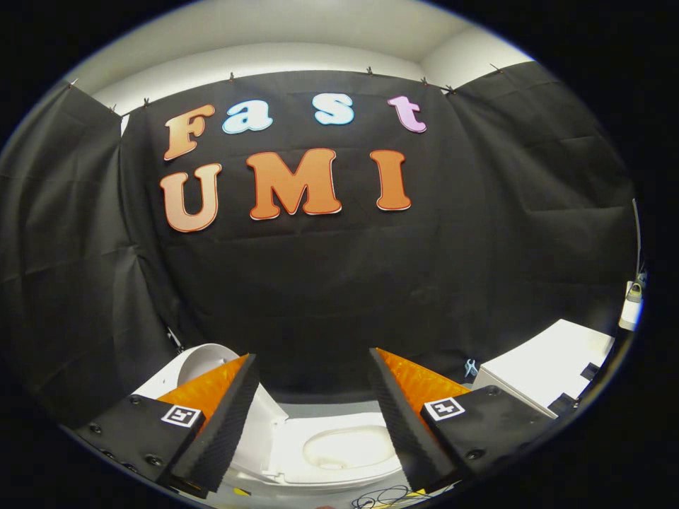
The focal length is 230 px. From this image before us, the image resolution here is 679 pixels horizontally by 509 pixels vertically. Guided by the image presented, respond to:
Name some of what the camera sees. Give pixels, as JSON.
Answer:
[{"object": "white toilet", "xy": [339, 449]}]

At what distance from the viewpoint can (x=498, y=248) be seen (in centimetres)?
99.7

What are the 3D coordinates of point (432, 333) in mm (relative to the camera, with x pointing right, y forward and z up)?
(522, 1103, -485)

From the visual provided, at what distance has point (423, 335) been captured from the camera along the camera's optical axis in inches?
43.41

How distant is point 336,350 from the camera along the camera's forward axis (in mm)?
1080

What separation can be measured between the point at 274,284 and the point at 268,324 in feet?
0.82

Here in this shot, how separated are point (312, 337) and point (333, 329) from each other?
0.12m

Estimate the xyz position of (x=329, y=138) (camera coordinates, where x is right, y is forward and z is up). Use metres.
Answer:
(-0.027, 0.931, 0.617)

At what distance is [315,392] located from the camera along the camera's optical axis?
1157 mm

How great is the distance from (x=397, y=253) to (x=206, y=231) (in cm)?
87.5

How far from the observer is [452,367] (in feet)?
3.75

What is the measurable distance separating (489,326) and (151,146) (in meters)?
2.22

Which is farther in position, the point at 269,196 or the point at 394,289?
the point at 394,289

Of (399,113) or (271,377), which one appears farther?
(271,377)

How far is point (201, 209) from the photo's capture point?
34.48 inches

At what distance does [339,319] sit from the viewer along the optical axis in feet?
3.42

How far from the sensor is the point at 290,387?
44.64 inches
